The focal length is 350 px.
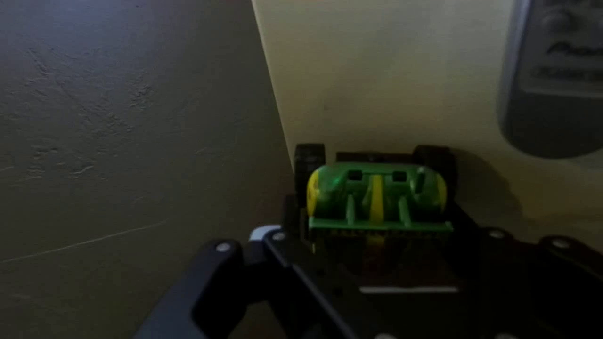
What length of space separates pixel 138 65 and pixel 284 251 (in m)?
0.261

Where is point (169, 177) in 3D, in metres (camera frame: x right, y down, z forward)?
(-0.096, 0.005, 0.251)

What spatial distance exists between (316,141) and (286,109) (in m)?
0.022

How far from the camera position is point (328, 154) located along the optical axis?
0.582 ft

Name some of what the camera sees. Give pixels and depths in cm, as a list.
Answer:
- grey wall (141, 141): 26.1 cm
- car (377, 193): 12.8 cm

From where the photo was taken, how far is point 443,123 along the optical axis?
0.146 m

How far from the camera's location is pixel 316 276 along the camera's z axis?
0.092 metres

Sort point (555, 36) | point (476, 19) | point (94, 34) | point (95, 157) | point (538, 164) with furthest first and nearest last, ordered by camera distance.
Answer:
point (94, 34) > point (95, 157) > point (538, 164) > point (476, 19) > point (555, 36)

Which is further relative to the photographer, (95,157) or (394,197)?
(95,157)

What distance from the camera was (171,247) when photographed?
22.7 centimetres

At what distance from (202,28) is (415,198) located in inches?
11.67

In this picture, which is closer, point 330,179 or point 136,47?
point 330,179

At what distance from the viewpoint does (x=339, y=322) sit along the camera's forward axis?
0.075m

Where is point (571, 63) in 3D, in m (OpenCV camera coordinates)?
(0.072, -0.029, 0.093)

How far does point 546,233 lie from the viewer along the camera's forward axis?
170 mm

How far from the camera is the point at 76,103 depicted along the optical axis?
265 millimetres

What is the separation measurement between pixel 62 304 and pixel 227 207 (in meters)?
0.110

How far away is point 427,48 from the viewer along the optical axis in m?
0.127
